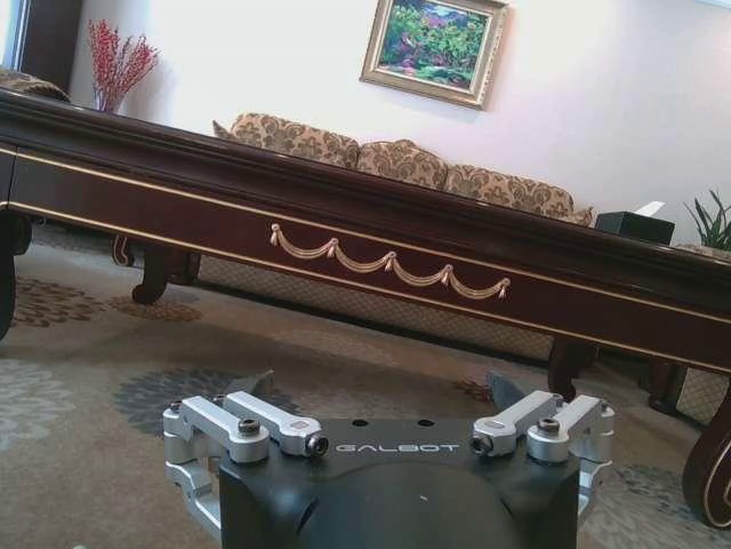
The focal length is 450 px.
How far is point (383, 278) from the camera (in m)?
0.84
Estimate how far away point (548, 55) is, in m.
2.78
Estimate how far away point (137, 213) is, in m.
0.83
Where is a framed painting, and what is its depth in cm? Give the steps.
Location: (432, 48)
Opposite edges: (372, 27), (494, 56)
Size in pixels = sqrt((494 - 372)^2 + (56 - 27)^2) = 125 px
Actual size: about 78.2 cm
Depth = focal length * actual size / size in pixels = 450 * 78.2 / 125 = 281.5 cm
